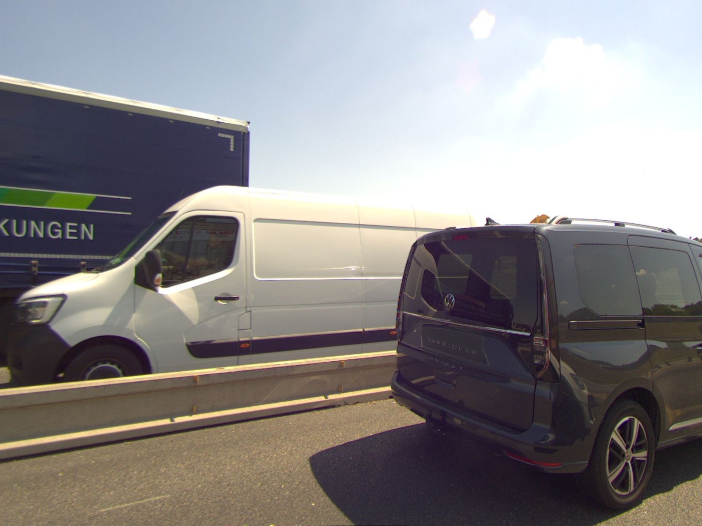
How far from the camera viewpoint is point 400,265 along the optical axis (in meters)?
2.01

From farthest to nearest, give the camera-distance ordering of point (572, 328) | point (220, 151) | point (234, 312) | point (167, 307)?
point (220, 151) > point (234, 312) > point (167, 307) > point (572, 328)

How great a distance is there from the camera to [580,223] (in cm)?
295

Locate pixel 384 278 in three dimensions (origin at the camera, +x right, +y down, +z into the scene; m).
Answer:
(0.15, 0.07, 1.96)

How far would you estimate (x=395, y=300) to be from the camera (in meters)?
1.94

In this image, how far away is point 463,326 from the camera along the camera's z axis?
6.60 feet

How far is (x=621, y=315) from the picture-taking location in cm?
276

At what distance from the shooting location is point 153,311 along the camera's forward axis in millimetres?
4582

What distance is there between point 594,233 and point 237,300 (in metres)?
3.67

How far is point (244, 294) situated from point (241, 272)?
1.18ft

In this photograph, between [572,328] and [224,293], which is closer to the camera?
[572,328]

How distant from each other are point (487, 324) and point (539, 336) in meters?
0.41

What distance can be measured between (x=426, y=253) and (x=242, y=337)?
3.36 m

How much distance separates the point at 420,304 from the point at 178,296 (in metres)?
3.47

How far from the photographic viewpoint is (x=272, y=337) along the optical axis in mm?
5154

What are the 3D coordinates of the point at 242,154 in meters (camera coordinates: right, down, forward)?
(-1.97, -1.91, 8.01)

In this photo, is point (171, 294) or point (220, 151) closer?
point (171, 294)

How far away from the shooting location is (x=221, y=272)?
16.1ft

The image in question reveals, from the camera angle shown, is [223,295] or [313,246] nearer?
[223,295]

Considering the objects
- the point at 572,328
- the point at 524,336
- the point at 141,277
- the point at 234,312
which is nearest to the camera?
the point at 524,336

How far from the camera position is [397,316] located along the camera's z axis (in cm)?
196

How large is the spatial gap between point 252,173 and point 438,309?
6.66 metres

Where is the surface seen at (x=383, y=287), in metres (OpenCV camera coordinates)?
(0.16, 0.12, 2.15)
